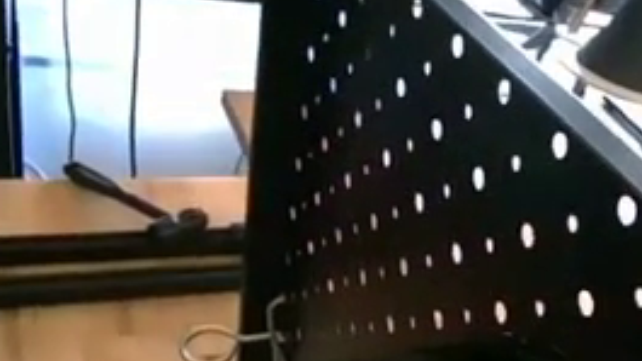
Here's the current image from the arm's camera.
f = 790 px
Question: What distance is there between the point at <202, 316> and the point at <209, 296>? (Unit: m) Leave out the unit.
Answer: 0.03

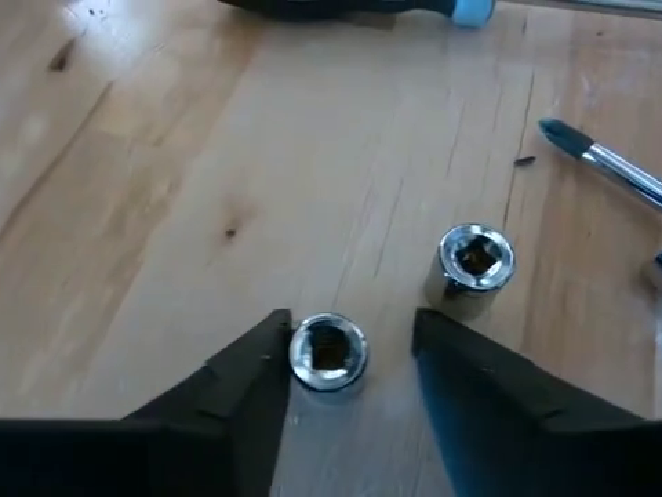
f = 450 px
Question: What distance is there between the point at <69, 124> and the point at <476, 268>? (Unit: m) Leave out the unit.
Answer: 0.14

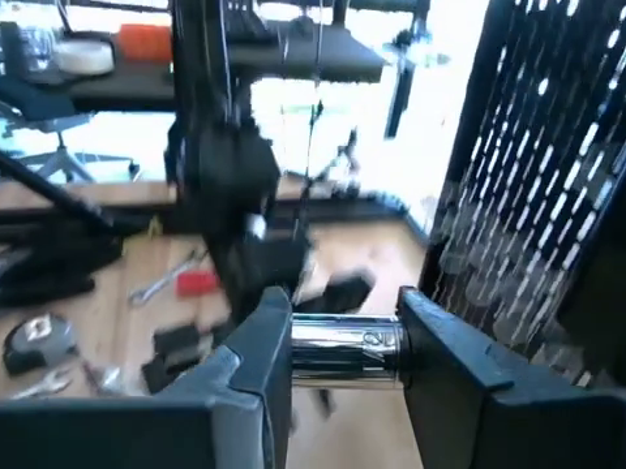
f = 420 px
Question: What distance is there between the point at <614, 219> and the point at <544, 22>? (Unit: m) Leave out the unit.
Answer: 0.14

